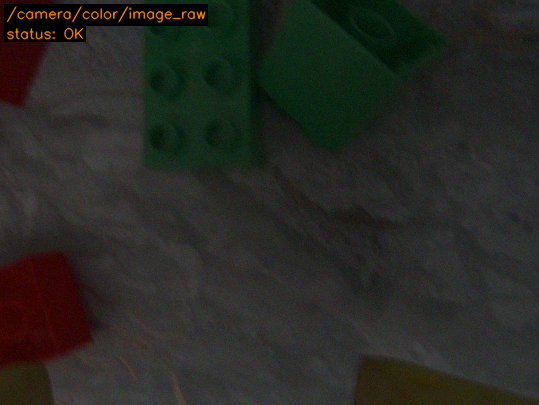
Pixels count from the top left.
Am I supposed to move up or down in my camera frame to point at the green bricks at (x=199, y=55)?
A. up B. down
A
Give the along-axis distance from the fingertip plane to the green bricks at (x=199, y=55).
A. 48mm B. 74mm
B
